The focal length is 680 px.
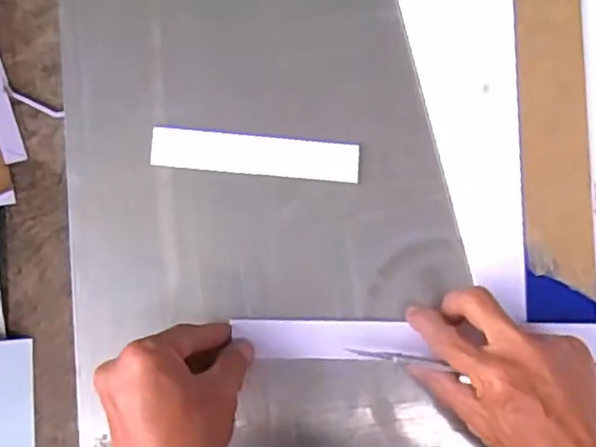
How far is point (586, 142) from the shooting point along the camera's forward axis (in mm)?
510

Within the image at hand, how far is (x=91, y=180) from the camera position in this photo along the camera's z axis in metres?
0.47

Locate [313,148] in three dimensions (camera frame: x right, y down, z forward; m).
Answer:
(0.011, -0.054, 0.494)

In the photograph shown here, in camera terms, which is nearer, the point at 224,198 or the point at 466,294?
the point at 466,294

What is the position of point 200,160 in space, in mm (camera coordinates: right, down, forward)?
(-70, -45, 483)

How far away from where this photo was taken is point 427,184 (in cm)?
50.0

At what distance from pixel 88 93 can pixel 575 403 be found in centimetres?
38.3

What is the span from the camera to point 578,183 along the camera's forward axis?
0.51m

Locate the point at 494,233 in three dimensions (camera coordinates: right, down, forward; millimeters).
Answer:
(143, 7, 498)

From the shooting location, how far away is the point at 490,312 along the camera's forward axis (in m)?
0.43

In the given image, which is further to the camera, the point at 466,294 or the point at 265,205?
the point at 265,205

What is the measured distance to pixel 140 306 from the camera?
47.3cm

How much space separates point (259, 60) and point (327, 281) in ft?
0.56

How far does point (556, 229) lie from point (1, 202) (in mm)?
1006

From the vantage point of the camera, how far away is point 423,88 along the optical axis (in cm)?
50.8

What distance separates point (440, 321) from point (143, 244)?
0.21 metres

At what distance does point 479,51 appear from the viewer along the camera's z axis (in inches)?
20.15

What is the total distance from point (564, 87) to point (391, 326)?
219 millimetres

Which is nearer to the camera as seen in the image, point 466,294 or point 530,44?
point 466,294

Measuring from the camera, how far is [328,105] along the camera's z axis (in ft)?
1.64

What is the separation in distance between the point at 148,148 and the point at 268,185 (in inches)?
3.56
